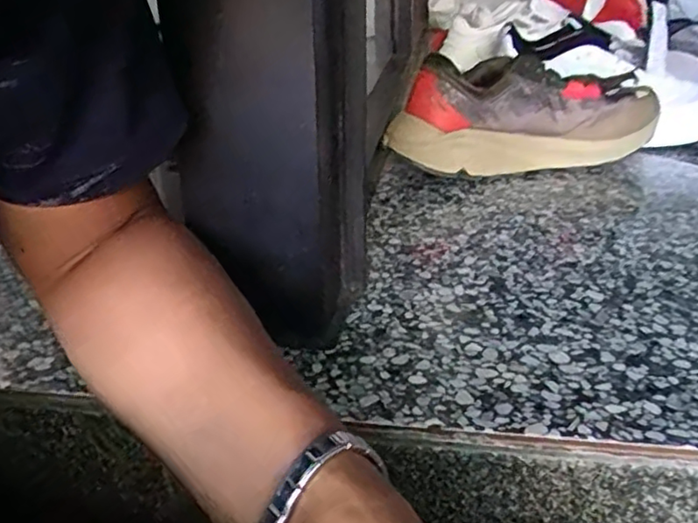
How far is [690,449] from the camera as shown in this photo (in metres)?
0.295

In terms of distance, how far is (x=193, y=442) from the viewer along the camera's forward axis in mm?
250

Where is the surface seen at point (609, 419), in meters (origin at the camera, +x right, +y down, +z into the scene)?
(0.126, 0.076, 0.310)

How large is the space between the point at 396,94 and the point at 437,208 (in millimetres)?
137

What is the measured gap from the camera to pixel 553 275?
454mm

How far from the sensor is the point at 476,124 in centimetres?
62.2

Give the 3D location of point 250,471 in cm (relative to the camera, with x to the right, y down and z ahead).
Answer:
(-3.4, 7.3, 22.5)

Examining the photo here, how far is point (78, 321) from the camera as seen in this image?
315mm

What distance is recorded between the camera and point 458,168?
0.607 meters

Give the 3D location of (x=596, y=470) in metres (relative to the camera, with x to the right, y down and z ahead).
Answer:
(0.116, 0.098, 0.302)

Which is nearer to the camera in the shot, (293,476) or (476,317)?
(293,476)

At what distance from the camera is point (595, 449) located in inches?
11.76

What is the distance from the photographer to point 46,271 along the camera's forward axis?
1.079 ft

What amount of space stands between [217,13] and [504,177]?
0.389 metres

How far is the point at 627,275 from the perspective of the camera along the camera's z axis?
1.487ft

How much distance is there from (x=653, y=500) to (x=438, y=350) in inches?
5.08

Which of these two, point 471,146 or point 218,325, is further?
point 471,146

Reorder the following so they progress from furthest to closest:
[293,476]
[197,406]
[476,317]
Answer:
[476,317], [197,406], [293,476]

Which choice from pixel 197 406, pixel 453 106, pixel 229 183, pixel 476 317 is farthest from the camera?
pixel 453 106

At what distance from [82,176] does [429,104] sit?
0.407 meters

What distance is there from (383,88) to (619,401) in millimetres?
427

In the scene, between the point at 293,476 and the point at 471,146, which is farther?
the point at 471,146

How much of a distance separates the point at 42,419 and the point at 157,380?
0.368 ft
